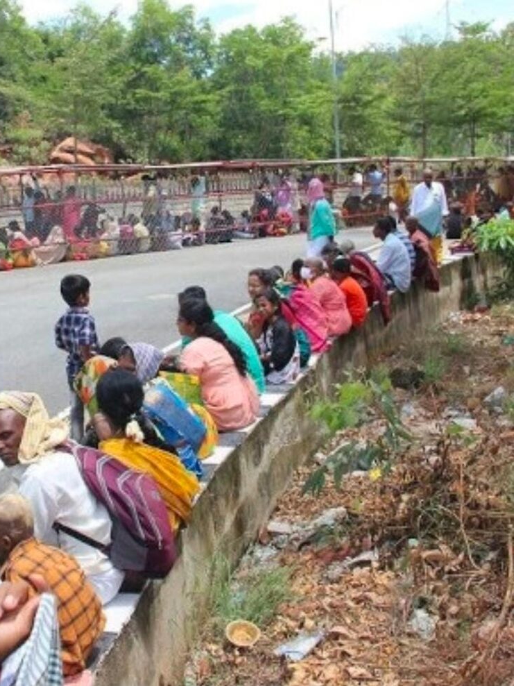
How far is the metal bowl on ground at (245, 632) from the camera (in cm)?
532.8
